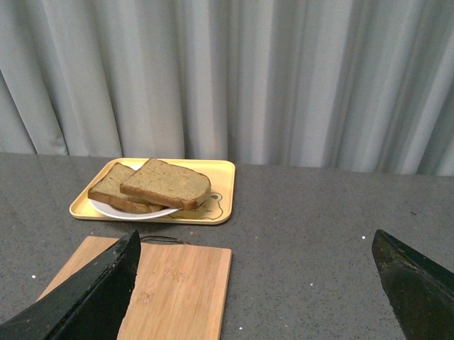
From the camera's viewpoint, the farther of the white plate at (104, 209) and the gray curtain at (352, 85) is the gray curtain.
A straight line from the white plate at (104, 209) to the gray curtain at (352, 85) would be 58.5 centimetres long.
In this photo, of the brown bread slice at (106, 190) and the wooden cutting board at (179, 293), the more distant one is the brown bread slice.
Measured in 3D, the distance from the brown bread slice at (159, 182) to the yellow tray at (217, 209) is 12.3 centimetres.
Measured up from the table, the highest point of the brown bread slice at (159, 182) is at 8.1 centimetres.
